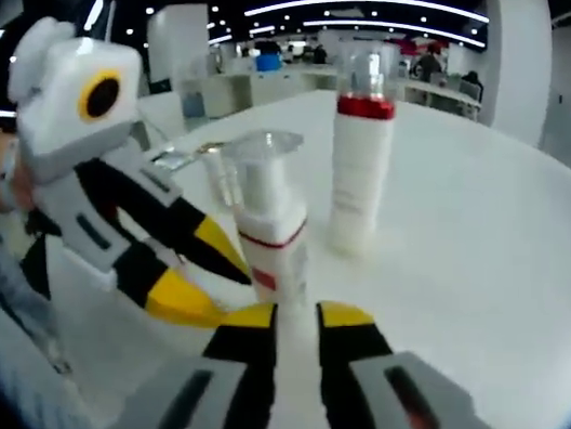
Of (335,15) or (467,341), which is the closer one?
(467,341)

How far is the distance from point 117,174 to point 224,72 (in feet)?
12.815

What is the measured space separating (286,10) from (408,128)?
5.690 meters

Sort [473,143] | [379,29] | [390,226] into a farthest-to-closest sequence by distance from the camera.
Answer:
[379,29] → [473,143] → [390,226]

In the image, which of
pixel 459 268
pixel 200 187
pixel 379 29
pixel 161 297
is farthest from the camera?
pixel 379 29

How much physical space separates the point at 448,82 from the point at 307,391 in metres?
3.623

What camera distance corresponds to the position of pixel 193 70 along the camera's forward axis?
323.6cm

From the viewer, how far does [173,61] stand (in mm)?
2907

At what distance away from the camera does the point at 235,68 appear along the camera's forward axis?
116.70 inches

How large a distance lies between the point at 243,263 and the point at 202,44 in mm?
4554

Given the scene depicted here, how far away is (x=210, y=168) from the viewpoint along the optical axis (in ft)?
1.167

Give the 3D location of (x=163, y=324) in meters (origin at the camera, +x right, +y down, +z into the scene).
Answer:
(-0.099, 0.090, 0.149)

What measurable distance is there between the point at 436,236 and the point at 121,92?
0.946 feet

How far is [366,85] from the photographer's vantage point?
11.5 cm

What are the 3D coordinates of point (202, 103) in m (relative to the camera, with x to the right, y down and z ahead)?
(-1.516, -1.967, 3.539)

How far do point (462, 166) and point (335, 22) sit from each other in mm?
5613

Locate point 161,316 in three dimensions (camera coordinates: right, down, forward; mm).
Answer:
(-64, 53, 95)

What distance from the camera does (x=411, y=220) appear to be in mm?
226

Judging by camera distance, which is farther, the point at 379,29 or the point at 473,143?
the point at 379,29

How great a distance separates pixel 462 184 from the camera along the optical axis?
278 mm

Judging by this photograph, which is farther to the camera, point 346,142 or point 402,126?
point 402,126

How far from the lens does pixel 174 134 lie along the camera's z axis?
1.919 metres

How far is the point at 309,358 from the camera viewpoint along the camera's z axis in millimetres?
130
